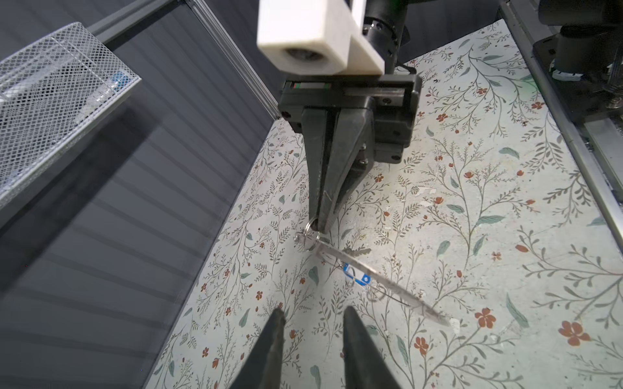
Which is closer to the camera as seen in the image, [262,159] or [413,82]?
[413,82]

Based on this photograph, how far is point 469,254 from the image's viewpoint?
0.276 m

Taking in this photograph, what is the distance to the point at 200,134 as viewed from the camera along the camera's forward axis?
2.151ft

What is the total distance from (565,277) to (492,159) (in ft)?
0.541

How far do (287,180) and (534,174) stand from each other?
0.474 m

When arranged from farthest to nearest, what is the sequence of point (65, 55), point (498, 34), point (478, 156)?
point (498, 34) > point (65, 55) > point (478, 156)

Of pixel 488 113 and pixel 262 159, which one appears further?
pixel 262 159

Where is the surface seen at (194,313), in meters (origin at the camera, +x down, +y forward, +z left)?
(0.253, 0.495, 0.266)

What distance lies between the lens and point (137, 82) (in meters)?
0.431

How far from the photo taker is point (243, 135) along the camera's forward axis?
79.0 cm

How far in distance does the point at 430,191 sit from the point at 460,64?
315mm

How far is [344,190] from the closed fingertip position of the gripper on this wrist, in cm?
10.1

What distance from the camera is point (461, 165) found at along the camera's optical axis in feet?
1.140

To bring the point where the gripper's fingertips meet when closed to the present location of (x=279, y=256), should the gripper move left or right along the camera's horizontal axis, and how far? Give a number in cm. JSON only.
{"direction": "left", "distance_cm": 6.6}

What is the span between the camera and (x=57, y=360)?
0.393 m

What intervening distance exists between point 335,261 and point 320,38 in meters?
0.339

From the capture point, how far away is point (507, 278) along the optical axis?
0.244 metres

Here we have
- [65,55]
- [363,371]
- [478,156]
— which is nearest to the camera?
[363,371]

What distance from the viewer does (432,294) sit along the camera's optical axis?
0.899 ft

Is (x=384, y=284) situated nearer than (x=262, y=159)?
Yes

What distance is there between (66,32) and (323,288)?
1.940 feet

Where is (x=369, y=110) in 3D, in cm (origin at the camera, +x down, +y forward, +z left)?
(-5.1, 14.1, -3.7)

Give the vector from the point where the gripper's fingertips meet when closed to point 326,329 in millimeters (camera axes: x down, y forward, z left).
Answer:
(134, 226, -22)

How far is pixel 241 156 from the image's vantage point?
77.4 centimetres

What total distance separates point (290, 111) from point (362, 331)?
5.67 inches

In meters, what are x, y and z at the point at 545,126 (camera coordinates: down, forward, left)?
(-0.090, 0.311, -0.332)

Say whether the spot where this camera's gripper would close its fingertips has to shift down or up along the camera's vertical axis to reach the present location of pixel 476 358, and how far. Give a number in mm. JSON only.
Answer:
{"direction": "down", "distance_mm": 106}
